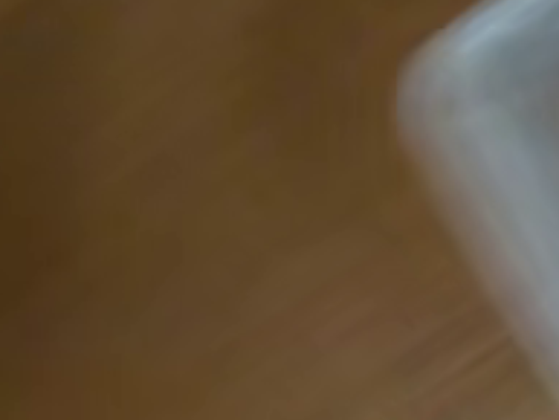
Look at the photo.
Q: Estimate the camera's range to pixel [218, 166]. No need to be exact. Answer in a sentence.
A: Relative to the camera, pixel [218, 166] sits at a depth of 41cm.
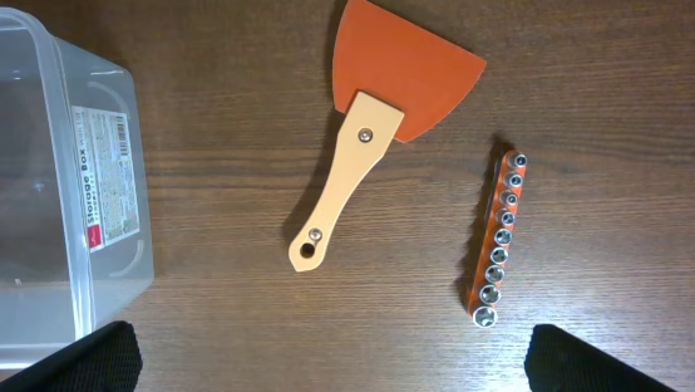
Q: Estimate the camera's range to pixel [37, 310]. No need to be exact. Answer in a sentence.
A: Relative to the camera, pixel [37, 310] sits at a depth of 29cm.
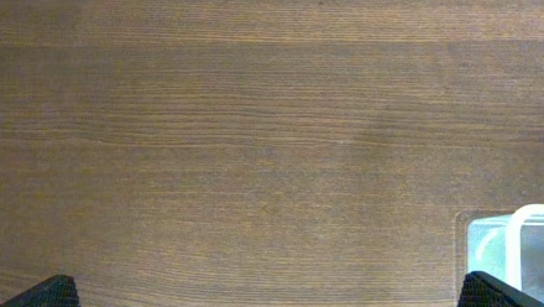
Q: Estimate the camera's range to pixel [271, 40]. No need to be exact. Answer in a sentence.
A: Relative to the camera, pixel [271, 40] sits at a depth of 40cm.
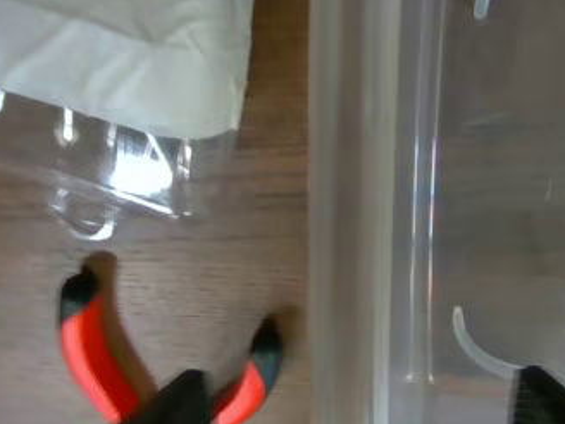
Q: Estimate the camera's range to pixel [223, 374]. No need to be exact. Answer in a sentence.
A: Relative to the camera, pixel [223, 374] sits at a depth of 21cm.
